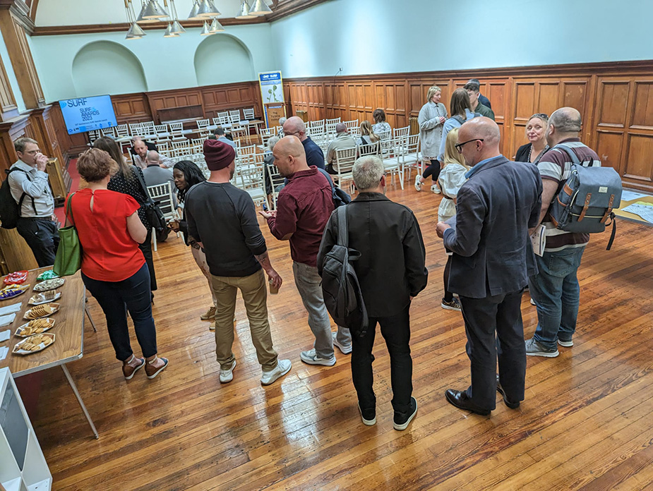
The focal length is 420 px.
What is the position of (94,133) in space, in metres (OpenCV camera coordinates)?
(-7.86, -3.80, 14.14)

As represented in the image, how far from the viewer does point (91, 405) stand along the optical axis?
9.13 ft

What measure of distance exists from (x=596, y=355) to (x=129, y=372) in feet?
10.7

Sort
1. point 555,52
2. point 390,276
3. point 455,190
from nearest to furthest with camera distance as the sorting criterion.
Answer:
1. point 390,276
2. point 455,190
3. point 555,52

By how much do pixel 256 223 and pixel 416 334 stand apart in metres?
1.60

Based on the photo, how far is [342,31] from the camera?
11320 mm

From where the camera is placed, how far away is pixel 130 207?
8.17ft

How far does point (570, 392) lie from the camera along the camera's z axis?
2.54 m

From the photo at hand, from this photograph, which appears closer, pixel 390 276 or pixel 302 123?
pixel 390 276

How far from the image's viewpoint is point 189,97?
15766mm

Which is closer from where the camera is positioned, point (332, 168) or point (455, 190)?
point (455, 190)

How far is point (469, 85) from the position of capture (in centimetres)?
525

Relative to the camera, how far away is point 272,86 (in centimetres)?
1377

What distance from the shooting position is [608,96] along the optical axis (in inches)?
214

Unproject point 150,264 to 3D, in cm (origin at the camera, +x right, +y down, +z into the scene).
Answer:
(-154, 16, 364)

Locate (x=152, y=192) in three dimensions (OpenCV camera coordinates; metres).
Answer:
(-2.04, -0.63, 4.89)

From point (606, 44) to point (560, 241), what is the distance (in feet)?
14.0

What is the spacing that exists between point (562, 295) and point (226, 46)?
54.6 feet

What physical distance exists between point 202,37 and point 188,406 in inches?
622

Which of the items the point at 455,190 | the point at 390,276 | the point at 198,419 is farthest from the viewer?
the point at 455,190

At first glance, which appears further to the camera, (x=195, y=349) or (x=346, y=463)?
(x=195, y=349)

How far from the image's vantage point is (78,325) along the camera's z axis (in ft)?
8.18

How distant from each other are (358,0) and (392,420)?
1058 cm
